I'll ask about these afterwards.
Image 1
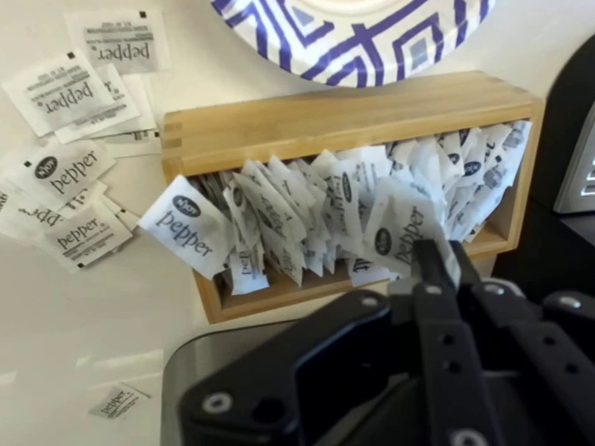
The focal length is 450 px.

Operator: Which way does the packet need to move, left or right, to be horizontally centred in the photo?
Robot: right
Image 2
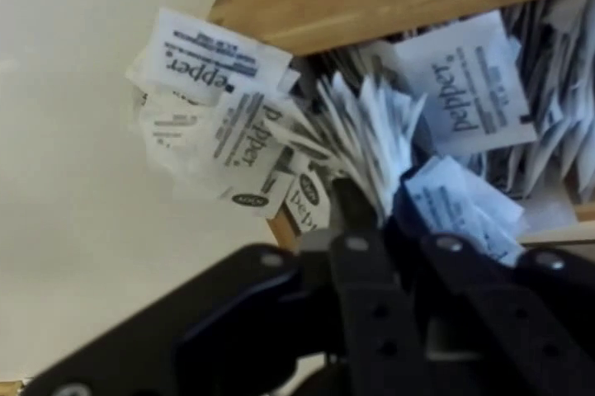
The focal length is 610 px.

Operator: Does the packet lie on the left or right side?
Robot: right
